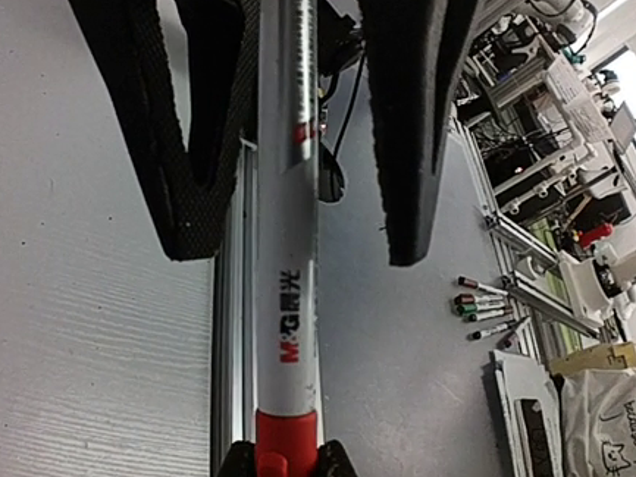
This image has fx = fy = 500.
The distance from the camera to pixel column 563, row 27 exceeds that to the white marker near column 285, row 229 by 1.77 m.
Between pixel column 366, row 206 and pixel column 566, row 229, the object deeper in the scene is pixel column 566, row 229.
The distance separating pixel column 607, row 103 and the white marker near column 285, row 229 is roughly 3.16 m.
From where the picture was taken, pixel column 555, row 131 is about 2.41 m away.
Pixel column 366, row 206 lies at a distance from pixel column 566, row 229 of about 3.41 m.
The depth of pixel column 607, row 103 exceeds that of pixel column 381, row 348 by 2.08 m.
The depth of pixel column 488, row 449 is 0.56 m.
